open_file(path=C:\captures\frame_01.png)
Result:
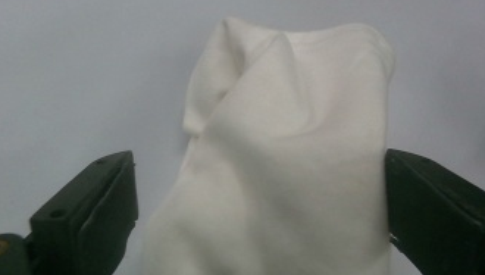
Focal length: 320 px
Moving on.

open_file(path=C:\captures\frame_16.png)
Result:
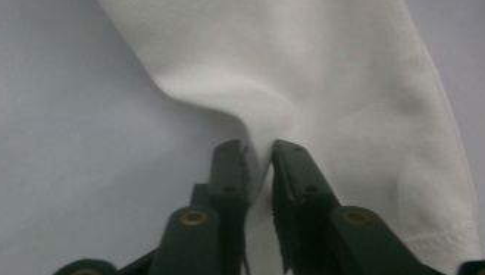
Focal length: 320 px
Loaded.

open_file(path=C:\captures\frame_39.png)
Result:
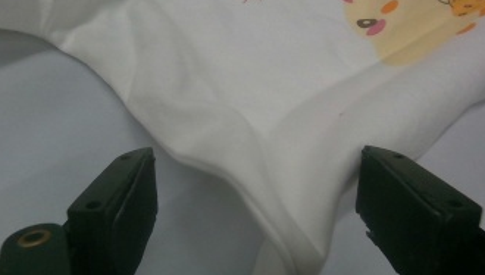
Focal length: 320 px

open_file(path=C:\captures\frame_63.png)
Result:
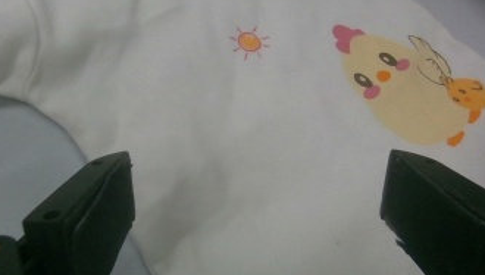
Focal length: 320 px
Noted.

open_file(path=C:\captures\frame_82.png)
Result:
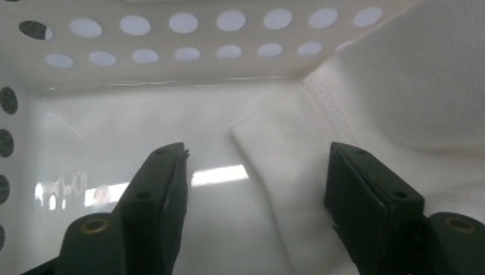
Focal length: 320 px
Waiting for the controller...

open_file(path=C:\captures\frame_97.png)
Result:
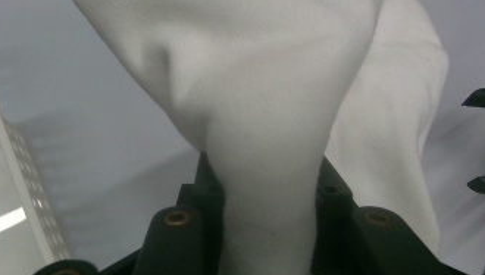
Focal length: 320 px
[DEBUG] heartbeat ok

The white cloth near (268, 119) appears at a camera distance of 3.1in.
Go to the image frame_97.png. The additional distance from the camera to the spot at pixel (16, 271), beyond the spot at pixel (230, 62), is 5.7in.
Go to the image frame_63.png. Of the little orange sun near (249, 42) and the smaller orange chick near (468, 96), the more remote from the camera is the smaller orange chick.
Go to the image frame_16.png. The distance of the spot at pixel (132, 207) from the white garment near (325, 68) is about 3.7in.
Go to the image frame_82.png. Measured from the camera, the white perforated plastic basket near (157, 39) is 3.8in away.
